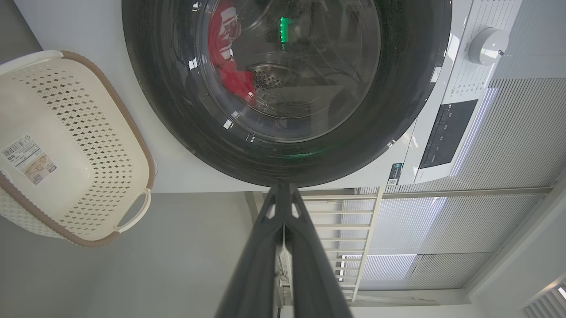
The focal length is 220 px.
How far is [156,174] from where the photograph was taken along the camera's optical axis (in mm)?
540

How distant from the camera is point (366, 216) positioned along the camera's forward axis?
6.415 ft

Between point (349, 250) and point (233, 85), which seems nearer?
point (233, 85)

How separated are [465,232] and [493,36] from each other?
8.447 feet

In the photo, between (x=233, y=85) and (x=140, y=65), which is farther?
(x=233, y=85)

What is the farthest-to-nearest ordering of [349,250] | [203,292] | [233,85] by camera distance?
[349,250] > [203,292] > [233,85]

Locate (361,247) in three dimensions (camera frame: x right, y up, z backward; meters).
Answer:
(0.807, -0.806, -2.244)

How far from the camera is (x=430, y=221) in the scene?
2.104m

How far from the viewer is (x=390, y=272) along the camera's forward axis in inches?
109.09

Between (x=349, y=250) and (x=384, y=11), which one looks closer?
(x=384, y=11)

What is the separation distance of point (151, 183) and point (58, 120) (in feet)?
0.719

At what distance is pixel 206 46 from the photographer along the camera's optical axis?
39.1cm

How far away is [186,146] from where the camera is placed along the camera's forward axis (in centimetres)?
42.7

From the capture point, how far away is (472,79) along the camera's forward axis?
0.376 meters

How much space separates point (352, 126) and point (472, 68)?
230 mm

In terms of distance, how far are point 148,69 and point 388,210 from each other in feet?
6.963

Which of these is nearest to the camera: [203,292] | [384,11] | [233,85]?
[384,11]

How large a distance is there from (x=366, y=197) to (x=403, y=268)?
1.570 metres

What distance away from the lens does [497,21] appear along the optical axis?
31.8 centimetres

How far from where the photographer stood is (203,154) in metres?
0.435

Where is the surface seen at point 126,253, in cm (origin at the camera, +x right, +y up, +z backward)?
(-44.3, -23.3, -58.7)

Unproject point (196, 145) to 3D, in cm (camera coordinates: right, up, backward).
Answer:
(-17.5, 4.9, -42.3)
